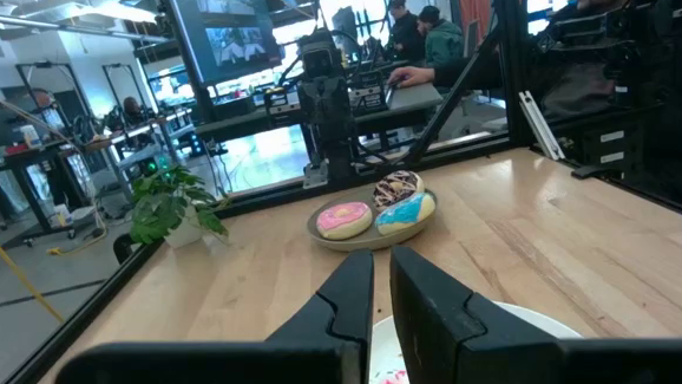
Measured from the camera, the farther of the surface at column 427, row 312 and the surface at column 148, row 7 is the surface at column 148, row 7.
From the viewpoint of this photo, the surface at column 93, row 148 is 11.2 feet away.
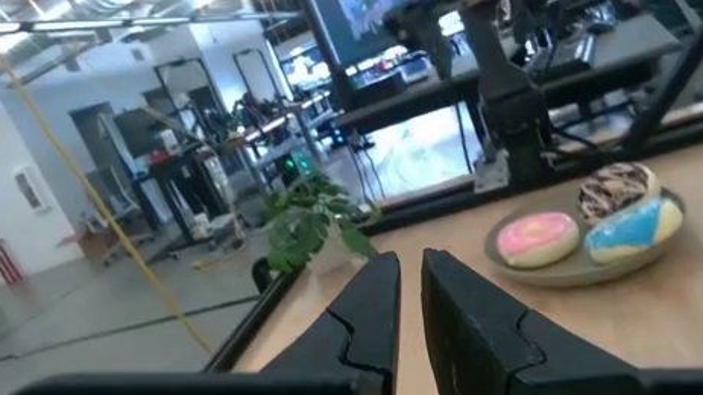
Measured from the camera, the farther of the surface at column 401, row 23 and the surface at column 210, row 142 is the surface at column 210, row 142.
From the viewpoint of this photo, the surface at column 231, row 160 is 13.4 feet away.
